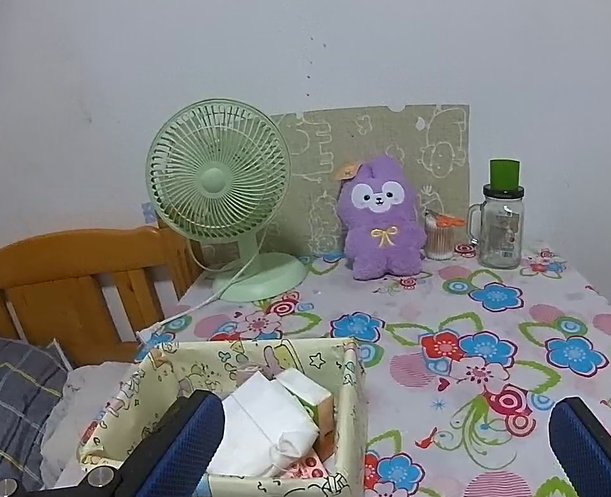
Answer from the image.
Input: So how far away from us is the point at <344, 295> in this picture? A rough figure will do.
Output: about 62 cm
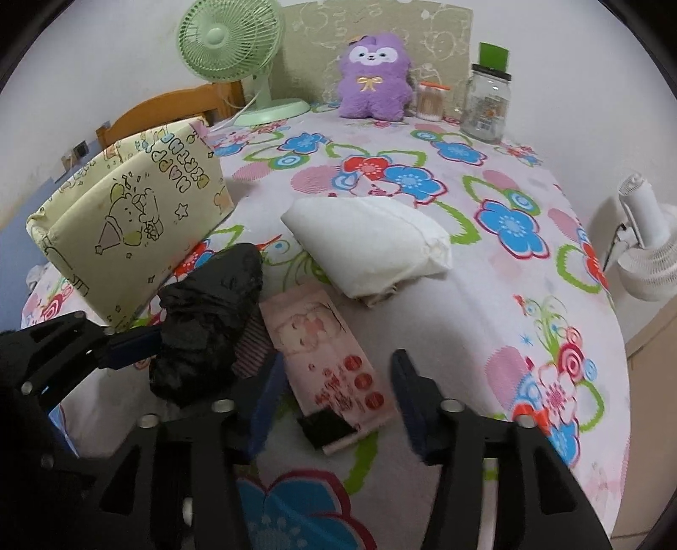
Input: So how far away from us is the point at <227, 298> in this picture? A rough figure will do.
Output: about 13 cm
